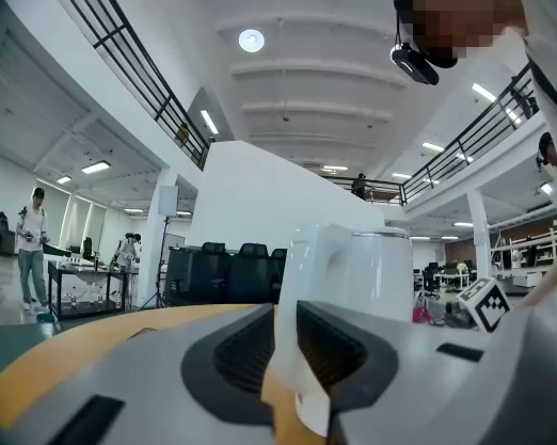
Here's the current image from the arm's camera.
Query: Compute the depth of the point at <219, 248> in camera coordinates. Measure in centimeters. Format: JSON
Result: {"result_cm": 222.7}
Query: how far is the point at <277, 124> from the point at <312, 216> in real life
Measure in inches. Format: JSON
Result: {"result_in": 194.0}
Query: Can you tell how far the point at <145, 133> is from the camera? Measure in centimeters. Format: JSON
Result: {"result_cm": 187.9}
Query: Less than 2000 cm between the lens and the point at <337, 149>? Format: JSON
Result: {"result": true}
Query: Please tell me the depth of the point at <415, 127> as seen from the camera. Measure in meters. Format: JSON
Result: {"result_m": 4.056}
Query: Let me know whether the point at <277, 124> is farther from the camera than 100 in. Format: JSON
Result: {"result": true}
